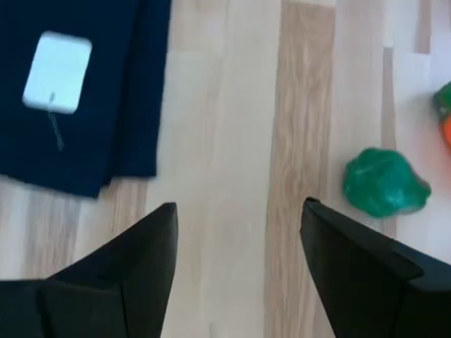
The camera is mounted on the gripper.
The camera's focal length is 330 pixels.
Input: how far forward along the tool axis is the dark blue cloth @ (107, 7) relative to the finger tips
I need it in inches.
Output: Roughly 6.2 in
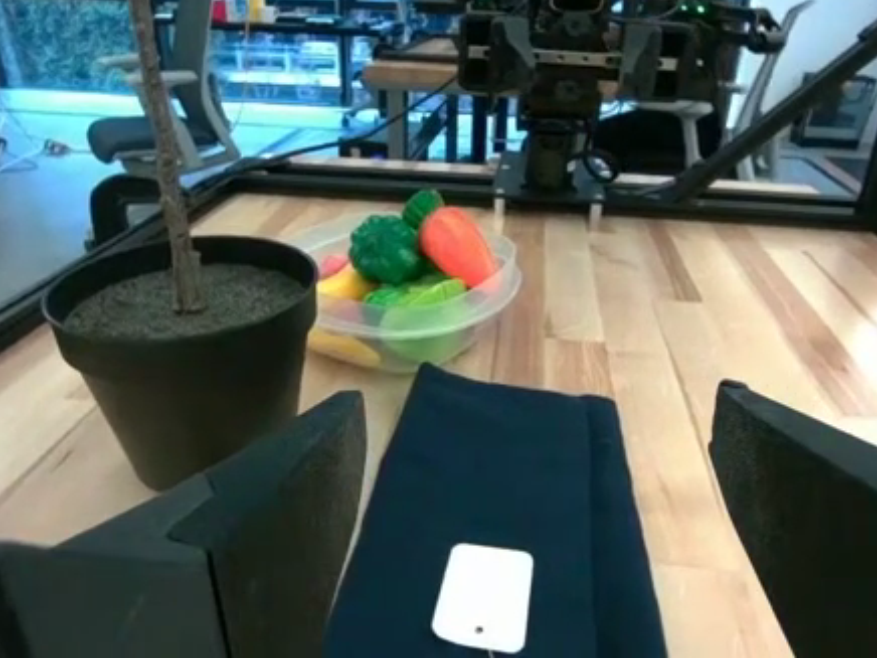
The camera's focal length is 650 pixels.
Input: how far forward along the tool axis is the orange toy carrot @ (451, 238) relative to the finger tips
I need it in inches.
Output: Roughly 13.4 in
